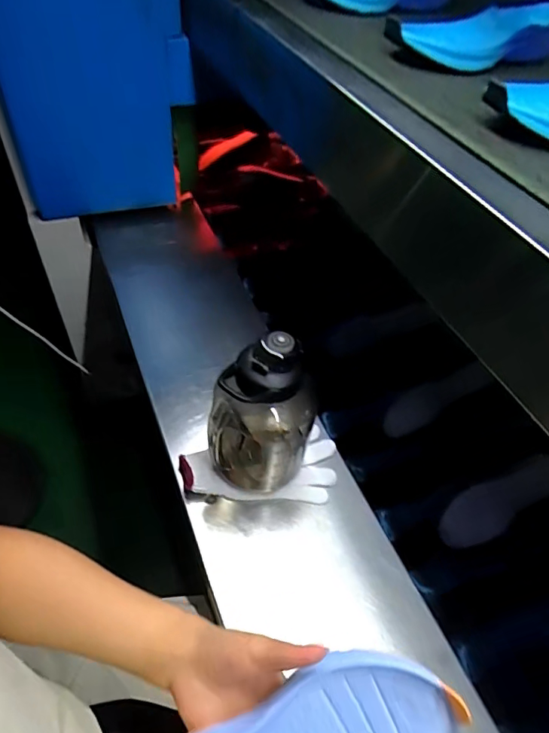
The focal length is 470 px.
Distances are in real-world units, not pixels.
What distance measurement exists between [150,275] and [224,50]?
422mm

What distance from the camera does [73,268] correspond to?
1.108 meters

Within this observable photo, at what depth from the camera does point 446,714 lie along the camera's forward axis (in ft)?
0.889

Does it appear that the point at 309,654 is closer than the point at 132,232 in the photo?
Yes

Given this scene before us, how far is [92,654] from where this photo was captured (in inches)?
12.39

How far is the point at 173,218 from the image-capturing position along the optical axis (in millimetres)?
1133

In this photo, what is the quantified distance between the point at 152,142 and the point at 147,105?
0.446 feet

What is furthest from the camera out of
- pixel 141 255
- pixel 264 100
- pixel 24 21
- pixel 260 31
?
pixel 141 255

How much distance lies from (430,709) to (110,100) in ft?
2.695

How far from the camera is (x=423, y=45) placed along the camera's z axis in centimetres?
57.1

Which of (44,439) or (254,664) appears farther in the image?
(44,439)

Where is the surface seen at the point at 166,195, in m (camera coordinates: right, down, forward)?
(-0.263, -0.405, 1.171)

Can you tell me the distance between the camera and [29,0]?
1.644 feet

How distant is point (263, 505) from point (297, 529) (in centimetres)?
5.5

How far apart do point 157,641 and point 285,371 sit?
291 millimetres

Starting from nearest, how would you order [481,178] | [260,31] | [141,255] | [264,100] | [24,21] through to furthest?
[481,178] < [24,21] < [260,31] < [264,100] < [141,255]

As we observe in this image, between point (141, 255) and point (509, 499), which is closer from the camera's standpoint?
point (509, 499)

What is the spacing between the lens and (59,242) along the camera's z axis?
105.3 centimetres

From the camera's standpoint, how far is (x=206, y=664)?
0.977 feet

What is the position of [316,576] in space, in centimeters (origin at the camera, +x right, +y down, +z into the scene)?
(5.4, 27.0, 57.5)

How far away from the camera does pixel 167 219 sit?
1.104 meters

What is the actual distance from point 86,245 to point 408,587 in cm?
93.4

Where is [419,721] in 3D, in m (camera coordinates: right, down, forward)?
(0.091, 0.222, 0.273)
